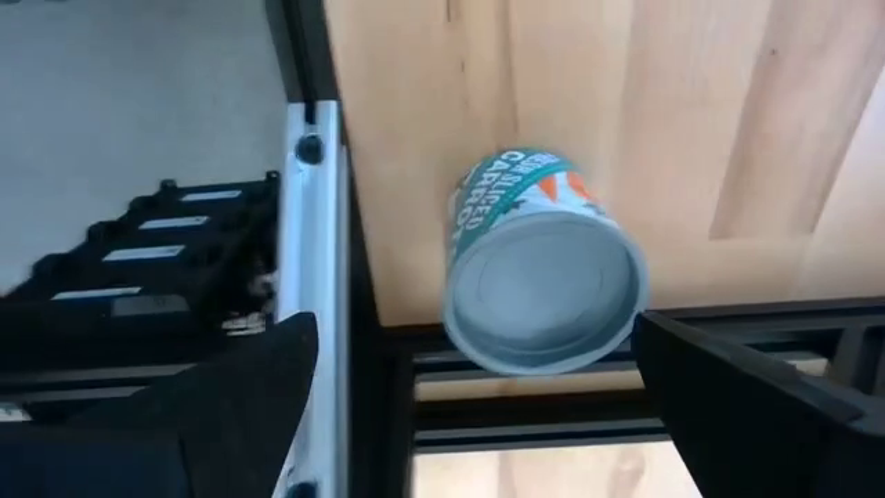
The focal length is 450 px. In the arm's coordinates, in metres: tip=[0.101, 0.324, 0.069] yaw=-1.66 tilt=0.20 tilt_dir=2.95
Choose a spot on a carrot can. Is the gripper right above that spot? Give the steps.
Carrot can: at (545, 281)
Where the gripper would land: (476, 253)
Error right in the image ≈ 0.023 m
Error up in the image ≈ -0.011 m
Image right, in the arm's axes = (cos(yaw), sin(yaw)) = (cos(-1.66), sin(-1.66)) = (-0.089, -0.996)
Image up, in the arm's axes = (-sin(yaw), cos(yaw)) = (0.996, -0.089)
Move = error right × image right + error up × image up = 0.023 × (-0.089, -0.996) + (-0.011) × (0.996, -0.089) = (-0.013, -0.022) m
Target = tip + move = (0.101, 0.324) + (-0.013, -0.022) = (0.088, 0.302) m
Length of the move = √((-0.013)² + (-0.022)²) = 0.026 m
Lined up (within 0.02 m)? 0.026 ≥ 0.02, so no
